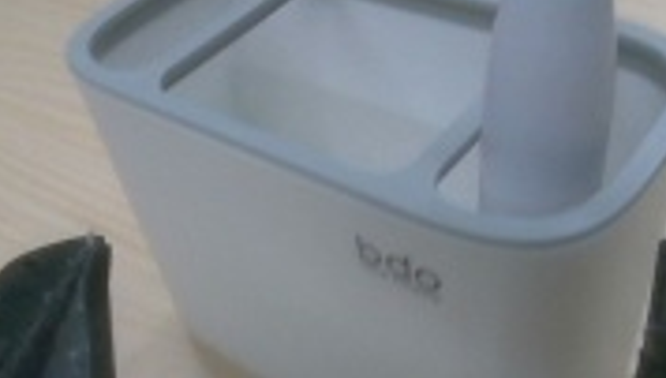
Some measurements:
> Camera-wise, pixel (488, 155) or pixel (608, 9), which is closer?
Checking pixel (488, 155) against pixel (608, 9), the one with less depth is pixel (608, 9).
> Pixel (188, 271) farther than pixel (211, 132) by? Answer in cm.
The range offset of pixel (188, 271) beyond pixel (211, 132) is 6.2 cm.
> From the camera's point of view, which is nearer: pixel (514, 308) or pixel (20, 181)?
For pixel (514, 308) versus pixel (20, 181), closer to the camera is pixel (514, 308).
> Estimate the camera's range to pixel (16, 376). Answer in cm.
Measured from the camera, pixel (16, 376) is 7.0 cm away.
